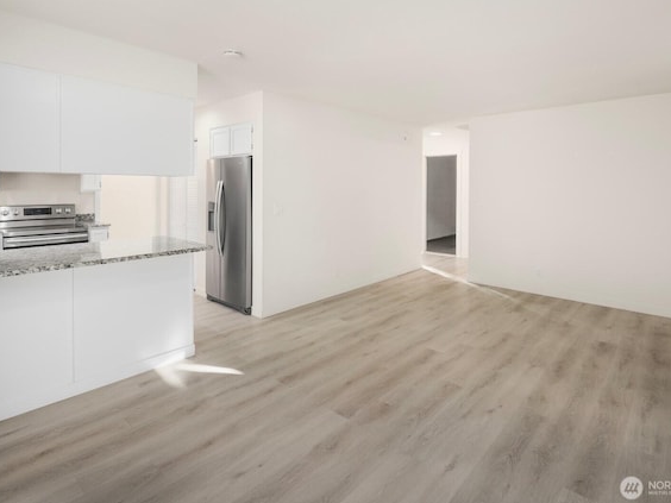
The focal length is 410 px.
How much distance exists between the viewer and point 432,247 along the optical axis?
9.97m

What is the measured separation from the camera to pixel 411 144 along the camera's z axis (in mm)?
7032

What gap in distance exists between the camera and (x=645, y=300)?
191 inches

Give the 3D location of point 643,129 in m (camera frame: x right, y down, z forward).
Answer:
(3.61, -1.44, 4.71)

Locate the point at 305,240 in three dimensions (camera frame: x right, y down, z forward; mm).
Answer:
(-376, -135, 5208)

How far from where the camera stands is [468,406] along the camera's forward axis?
9.11 feet

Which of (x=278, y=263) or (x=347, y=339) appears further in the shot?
(x=278, y=263)

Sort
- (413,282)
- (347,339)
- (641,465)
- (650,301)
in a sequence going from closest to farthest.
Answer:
(641,465) → (347,339) → (650,301) → (413,282)

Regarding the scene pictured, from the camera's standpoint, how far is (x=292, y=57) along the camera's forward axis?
353 cm

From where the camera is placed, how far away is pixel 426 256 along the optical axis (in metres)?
8.84

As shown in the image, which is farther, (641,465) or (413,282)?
(413,282)

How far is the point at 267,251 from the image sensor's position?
4.73 metres

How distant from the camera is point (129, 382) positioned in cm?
315

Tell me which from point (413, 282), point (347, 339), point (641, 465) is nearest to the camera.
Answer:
point (641, 465)

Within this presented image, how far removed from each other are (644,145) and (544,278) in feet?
6.62

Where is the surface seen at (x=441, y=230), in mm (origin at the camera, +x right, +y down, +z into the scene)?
(3007, -602, 11494)

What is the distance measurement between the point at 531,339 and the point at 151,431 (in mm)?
3388

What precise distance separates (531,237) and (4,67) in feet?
19.3

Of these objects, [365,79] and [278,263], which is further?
[278,263]

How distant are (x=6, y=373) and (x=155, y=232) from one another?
12.8ft

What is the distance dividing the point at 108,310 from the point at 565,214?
5368 millimetres

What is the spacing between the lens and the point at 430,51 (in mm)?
3336

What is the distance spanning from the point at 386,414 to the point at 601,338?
269 centimetres
